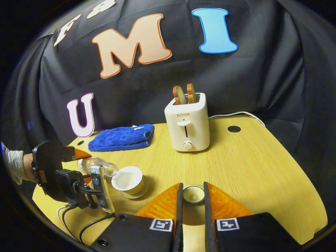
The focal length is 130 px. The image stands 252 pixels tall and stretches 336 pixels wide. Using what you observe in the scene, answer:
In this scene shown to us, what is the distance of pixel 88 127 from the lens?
2.537ft

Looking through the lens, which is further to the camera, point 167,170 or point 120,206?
point 167,170

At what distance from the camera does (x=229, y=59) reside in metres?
0.445

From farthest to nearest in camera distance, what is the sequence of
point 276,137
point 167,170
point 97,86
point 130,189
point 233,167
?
point 97,86 → point 276,137 → point 167,170 → point 233,167 → point 130,189

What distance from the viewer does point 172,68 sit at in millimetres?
549

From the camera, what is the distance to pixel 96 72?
2.022ft

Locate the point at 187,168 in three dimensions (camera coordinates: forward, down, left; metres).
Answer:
(0.349, 0.138, -0.053)

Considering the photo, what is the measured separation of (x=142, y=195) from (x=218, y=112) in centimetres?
51.7

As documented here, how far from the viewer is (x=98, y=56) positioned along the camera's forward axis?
20.06 inches

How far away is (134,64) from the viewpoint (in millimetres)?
559

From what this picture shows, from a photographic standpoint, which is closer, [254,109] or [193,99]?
[193,99]

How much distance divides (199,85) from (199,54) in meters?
0.170

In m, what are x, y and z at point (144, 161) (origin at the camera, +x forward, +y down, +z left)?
(0.431, 0.137, 0.086)

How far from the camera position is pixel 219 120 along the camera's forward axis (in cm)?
58.3

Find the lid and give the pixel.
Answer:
(193, 193)

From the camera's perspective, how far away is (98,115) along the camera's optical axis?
79.4cm

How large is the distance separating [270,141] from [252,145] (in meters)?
0.075

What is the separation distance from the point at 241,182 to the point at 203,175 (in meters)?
0.103
